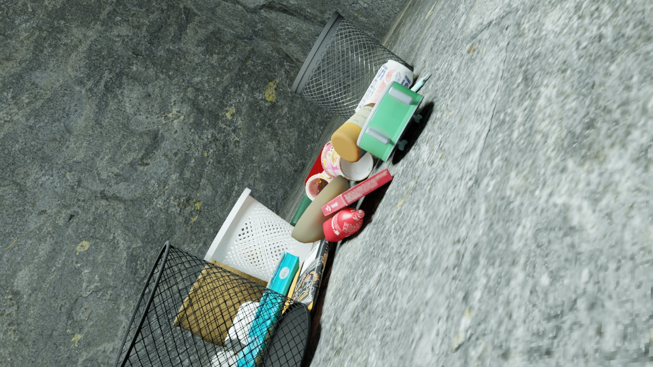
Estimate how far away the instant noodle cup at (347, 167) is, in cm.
95.3
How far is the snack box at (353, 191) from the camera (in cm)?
76.7
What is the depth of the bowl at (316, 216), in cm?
89.3
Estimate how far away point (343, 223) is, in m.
0.736
